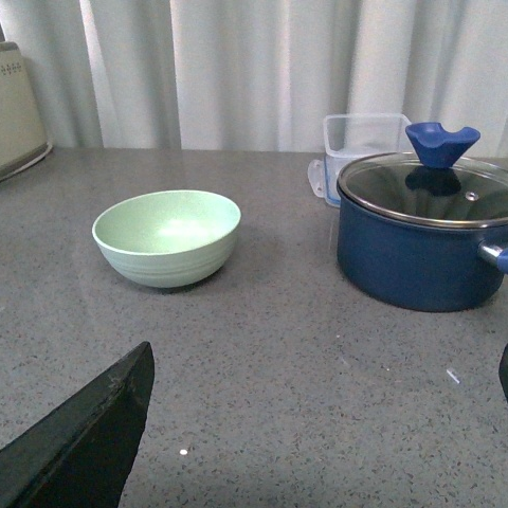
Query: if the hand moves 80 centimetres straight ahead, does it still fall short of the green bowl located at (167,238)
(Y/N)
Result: N
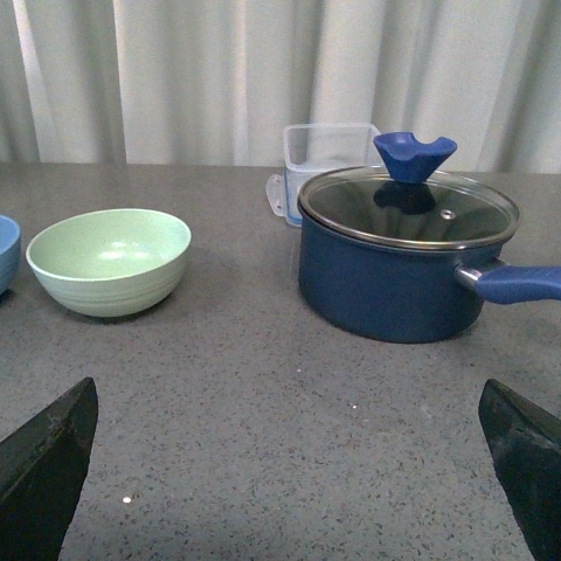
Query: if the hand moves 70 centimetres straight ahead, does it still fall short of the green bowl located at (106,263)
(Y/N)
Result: N
